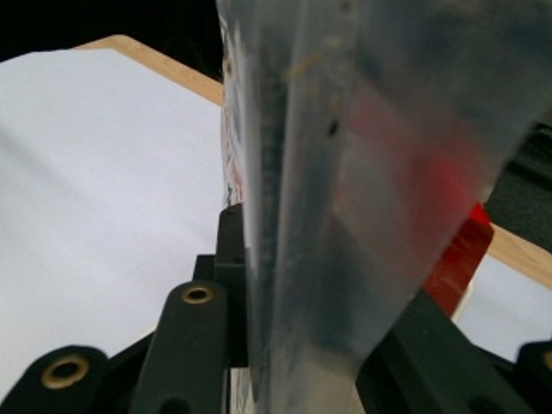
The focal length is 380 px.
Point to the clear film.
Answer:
[328,173]

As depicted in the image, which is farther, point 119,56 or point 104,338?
point 119,56

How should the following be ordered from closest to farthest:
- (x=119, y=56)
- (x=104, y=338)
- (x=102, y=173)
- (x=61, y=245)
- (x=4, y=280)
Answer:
(x=104, y=338)
(x=4, y=280)
(x=61, y=245)
(x=102, y=173)
(x=119, y=56)

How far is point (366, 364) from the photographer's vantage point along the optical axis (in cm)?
7.4

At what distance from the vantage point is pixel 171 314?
0.067 metres

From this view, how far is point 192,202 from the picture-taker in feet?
1.320

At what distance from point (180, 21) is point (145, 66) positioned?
3.401ft

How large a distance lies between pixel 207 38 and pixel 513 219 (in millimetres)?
1415

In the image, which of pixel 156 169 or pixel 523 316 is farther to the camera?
pixel 156 169

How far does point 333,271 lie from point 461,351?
0.024 m

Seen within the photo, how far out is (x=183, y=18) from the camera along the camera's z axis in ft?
4.915

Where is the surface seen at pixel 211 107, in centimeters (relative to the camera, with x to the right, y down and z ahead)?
(-9.4, -14.2, 53.2)

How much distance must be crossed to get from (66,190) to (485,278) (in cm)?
44.3

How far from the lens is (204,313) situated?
68 mm

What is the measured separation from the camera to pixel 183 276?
0.335 m

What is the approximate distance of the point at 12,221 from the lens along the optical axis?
1.148 feet

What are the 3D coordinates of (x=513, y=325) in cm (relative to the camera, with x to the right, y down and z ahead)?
(21.1, 10.6, 35.2)

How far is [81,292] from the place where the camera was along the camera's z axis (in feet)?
1.020
